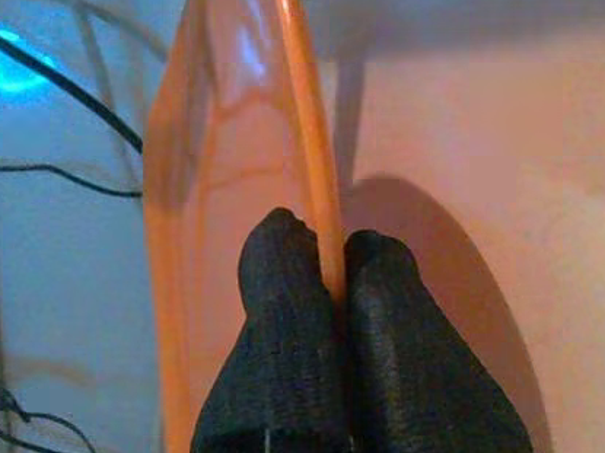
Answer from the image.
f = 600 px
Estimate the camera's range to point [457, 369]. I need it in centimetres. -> The depth is 6.7 centimeters.
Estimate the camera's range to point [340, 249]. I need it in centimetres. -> The depth is 8.4 centimeters.
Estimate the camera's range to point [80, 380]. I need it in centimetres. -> The depth is 44.2 centimeters.
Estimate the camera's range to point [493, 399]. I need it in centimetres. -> The depth is 6.5 centimeters.
